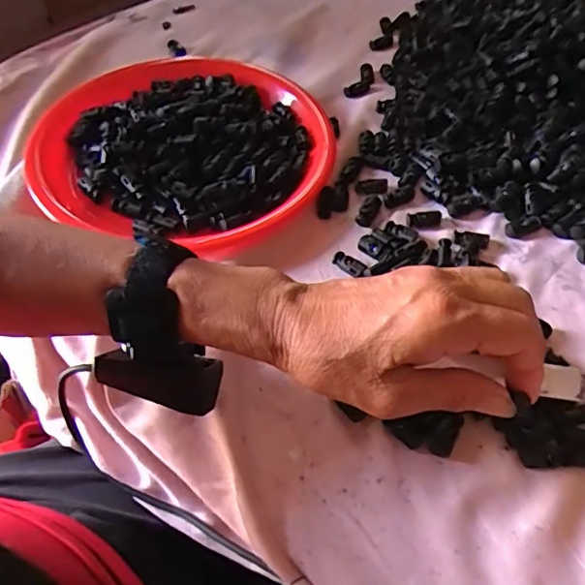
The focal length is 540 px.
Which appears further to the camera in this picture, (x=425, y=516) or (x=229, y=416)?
(x=229, y=416)

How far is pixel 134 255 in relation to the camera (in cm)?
27.8

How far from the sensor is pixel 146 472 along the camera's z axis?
35.3cm

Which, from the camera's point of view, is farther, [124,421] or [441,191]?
[441,191]

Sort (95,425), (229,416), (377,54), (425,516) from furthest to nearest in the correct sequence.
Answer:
(377,54)
(95,425)
(229,416)
(425,516)

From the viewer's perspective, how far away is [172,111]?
1.556ft

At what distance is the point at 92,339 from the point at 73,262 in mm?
123

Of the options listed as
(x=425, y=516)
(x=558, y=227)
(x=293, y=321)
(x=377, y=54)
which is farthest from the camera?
(x=377, y=54)

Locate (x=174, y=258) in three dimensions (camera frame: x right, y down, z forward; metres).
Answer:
(-0.061, -0.018, 0.278)

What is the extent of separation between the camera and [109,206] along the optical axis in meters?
0.444

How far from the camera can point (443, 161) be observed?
1.487 feet

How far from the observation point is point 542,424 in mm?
320

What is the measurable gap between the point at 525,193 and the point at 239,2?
42.4 centimetres

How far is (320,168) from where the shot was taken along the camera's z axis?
1.496 ft

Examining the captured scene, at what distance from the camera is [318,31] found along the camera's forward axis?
2.038 ft

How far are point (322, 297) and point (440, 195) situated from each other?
21.7cm

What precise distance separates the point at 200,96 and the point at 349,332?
1.106ft

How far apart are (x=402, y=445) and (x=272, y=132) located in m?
0.291

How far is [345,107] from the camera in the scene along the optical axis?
53.4 centimetres

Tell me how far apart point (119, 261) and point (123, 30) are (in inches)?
17.85

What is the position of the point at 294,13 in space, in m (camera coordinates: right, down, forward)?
(0.003, -0.334, 0.642)

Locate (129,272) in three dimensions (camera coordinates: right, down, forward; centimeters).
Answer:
(-8.3, -1.0, 27.3)

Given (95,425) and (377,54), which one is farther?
(377,54)
